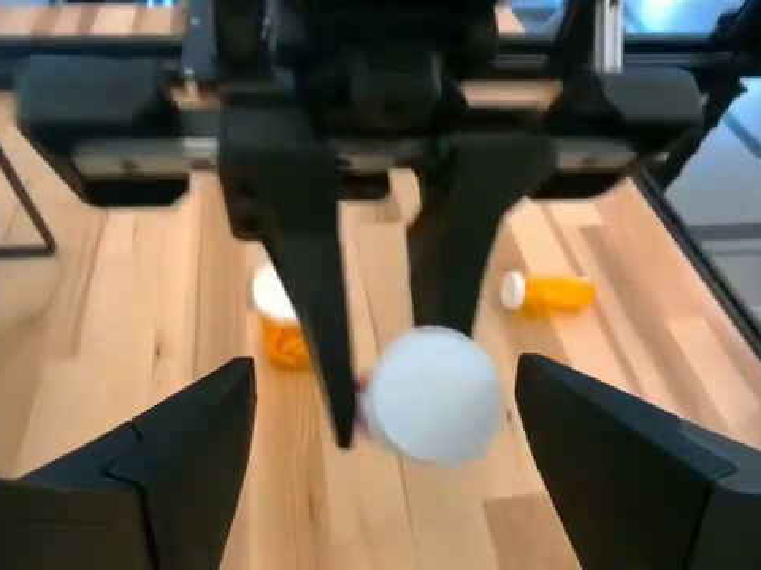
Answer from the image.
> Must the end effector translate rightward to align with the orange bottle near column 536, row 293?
yep
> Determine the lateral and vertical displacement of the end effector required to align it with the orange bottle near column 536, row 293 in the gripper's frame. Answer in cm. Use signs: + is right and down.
13.3, 7.5
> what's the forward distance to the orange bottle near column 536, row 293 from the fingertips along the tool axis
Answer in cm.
25.6
